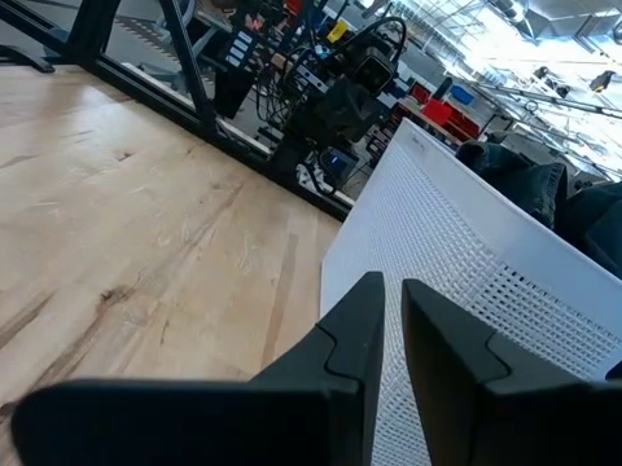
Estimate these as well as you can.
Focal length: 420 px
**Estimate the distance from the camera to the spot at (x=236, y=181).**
25.3 inches

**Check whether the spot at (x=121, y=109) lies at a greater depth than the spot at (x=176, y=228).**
yes

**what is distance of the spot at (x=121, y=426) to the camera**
1.4 inches

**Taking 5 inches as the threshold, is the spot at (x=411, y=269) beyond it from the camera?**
yes

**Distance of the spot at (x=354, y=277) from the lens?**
15.7 inches

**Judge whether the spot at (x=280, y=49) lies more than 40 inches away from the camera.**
yes

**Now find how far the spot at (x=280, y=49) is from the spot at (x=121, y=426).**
89.8 inches

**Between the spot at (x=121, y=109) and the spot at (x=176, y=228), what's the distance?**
11.2 inches

